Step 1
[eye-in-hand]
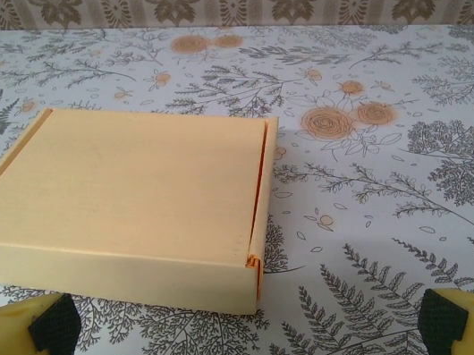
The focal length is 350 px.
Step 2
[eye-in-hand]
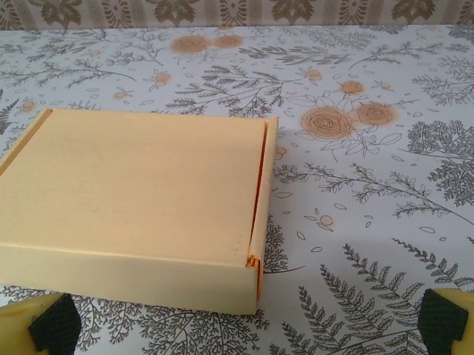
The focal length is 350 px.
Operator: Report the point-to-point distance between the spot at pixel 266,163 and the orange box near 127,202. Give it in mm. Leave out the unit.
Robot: 73
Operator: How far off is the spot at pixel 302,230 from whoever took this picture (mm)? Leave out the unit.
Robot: 207
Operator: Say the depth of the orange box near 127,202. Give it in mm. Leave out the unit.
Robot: 173
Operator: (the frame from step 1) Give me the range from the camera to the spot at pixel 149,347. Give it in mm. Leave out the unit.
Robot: 167
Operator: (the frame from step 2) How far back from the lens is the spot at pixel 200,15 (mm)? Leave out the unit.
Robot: 421
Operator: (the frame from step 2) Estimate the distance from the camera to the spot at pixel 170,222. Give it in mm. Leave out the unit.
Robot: 164
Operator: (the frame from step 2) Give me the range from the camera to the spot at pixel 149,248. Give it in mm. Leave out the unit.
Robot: 155
